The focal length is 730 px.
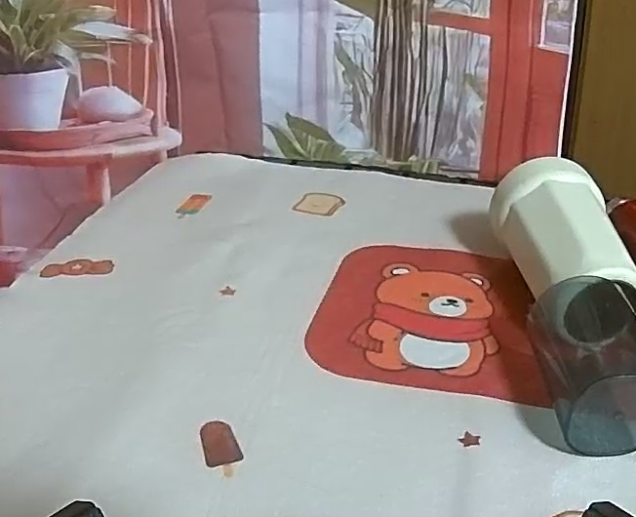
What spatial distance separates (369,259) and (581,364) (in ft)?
0.754

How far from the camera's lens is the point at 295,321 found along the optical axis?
19.62 inches

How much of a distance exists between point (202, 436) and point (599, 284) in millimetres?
259

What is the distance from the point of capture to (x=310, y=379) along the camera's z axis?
0.442m

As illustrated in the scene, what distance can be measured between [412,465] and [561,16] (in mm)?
643

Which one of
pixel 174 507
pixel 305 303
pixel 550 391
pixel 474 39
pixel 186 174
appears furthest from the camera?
pixel 474 39

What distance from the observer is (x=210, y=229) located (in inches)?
24.46

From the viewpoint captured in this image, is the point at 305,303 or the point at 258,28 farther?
the point at 258,28

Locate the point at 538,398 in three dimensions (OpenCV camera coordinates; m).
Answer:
(0.135, 0.084, 0.424)

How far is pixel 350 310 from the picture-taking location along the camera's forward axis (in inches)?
20.03

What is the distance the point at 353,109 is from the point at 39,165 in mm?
438

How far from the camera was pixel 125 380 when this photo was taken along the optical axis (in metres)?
0.439

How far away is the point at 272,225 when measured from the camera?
626 mm

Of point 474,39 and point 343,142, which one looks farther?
point 343,142

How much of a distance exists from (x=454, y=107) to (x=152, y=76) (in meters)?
0.380

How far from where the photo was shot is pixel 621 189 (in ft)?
2.735

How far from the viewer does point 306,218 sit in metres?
0.637

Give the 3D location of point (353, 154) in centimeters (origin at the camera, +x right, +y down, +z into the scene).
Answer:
(4.5, -13.3, 92.8)

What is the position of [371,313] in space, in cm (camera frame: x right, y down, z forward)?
(3.7, 3.8, 50.6)

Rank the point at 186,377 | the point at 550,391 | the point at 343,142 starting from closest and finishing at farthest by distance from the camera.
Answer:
the point at 550,391
the point at 186,377
the point at 343,142

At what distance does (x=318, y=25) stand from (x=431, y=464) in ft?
2.026

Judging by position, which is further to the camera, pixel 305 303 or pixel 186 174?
pixel 186 174

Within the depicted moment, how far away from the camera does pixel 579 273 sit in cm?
44.0
